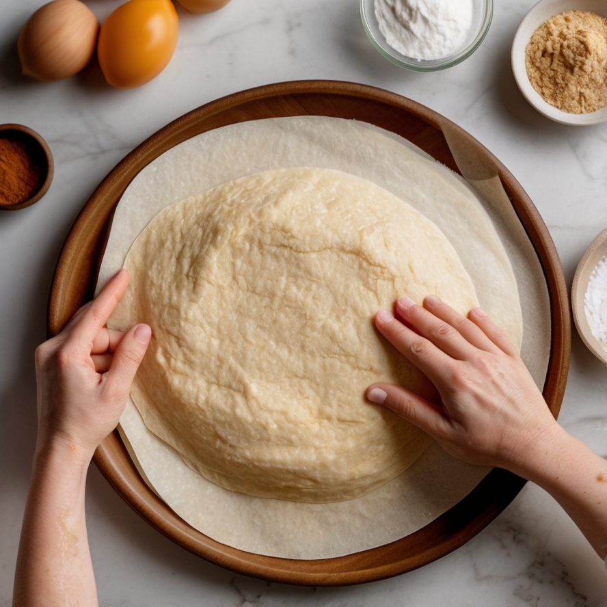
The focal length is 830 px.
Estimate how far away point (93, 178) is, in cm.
71.4
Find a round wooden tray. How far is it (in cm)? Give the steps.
Location: (290, 105)
Opposite edges: (236, 93), (384, 577)
Span in the image = √((384 - 236)² + (577 - 93)²) = 506 px
Actual span ≈ 41.3 cm
Distance = focal length × actual span / span in the image = 830 × 41.3 / 506 = 67.7 cm
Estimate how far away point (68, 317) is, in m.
0.68
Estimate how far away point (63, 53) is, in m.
0.67
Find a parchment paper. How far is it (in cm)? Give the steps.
Location: (474, 253)
Opposite edges: (303, 557), (361, 123)
Span in the image = √((361 - 303)² + (557 - 123)²) = 438 px
Actual span ≈ 36.1 cm
Distance = focal length × actual span / span in the image = 830 × 36.1 / 438 = 68.4 cm
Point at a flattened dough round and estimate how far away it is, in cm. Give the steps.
Location: (284, 329)
Opposite edges: (254, 493), (314, 168)
Span in the image = √((314 - 254)² + (493 - 168)²) = 330 px
Actual span ≈ 25.9 cm
Distance = focal length × actual span / span in the image = 830 × 25.9 / 330 = 65.1 cm
